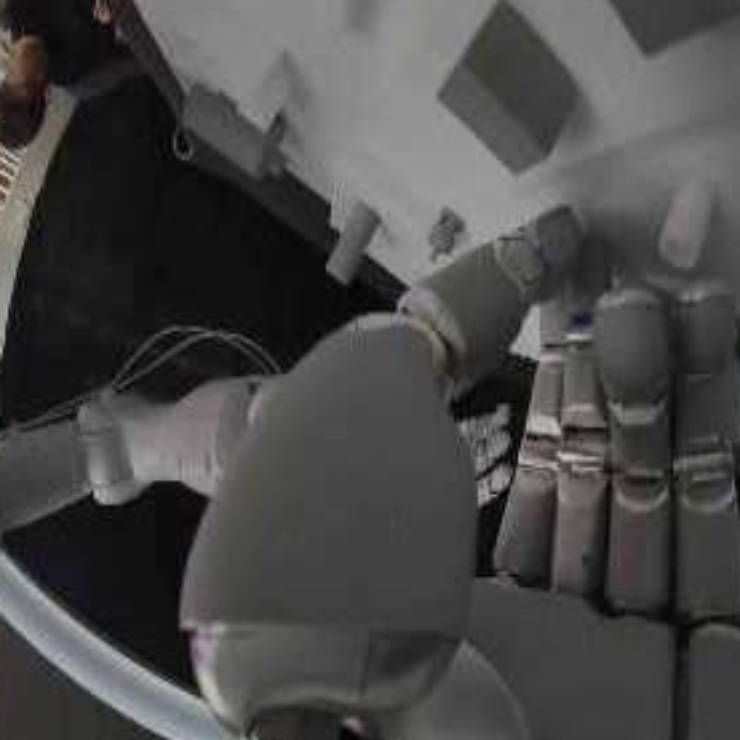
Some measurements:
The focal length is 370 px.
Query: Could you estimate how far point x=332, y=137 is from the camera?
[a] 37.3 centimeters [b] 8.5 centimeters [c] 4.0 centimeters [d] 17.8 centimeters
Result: [d] 17.8 centimeters
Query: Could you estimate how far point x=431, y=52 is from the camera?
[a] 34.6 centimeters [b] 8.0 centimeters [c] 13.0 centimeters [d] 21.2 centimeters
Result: [b] 8.0 centimeters
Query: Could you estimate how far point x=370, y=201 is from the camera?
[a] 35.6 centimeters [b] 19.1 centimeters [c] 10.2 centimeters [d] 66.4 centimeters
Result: [b] 19.1 centimeters
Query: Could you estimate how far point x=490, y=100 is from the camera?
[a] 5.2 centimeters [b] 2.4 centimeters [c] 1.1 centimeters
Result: [a] 5.2 centimeters
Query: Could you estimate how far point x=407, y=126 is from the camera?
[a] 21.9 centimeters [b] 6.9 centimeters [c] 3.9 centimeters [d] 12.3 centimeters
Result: [d] 12.3 centimeters
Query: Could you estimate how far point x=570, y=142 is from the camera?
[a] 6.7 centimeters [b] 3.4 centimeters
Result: [a] 6.7 centimeters
